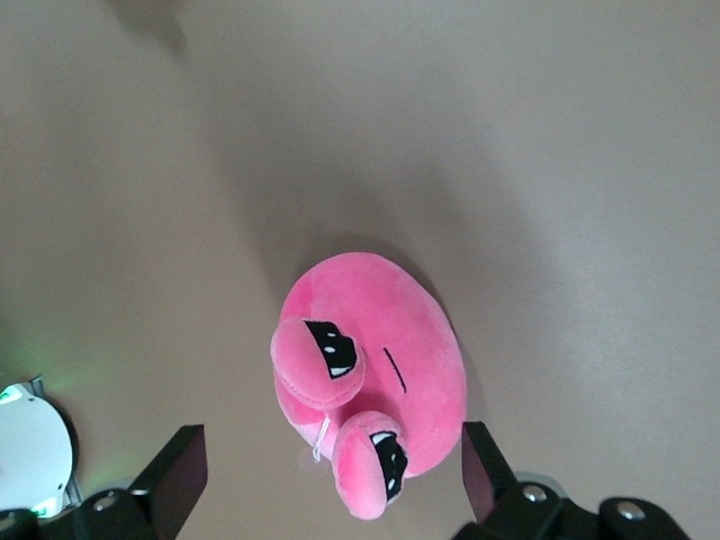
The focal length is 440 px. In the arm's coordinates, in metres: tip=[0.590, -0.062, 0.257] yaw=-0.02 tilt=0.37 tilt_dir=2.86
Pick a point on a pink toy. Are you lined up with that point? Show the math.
Pink toy: pixel (366, 351)
Spot straight below the gripper: (424, 349)
Error right in the image ≈ -0.031 m
Error up in the image ≈ 0.004 m
Image right, in the arm's axes = (cos(yaw), sin(yaw)) = (cos(-0.02), sin(-0.02)) = (1.000, -0.020)
Image up, in the arm's axes = (-sin(yaw), cos(yaw)) = (0.020, 1.000)
Move = error right × image right + error up × image up = -0.031 × (1.000, -0.020) + 0.004 × (0.020, 1.000) = (-0.031, 0.005) m
Goal = tip + move = (0.590, -0.062) + (-0.031, 0.005) = (0.559, -0.057) m
Length of the move = √((-0.031)² + 0.005²) = 0.031 m
Lined up (within 0.02 m)? 0.031 ≥ 0.02, so no
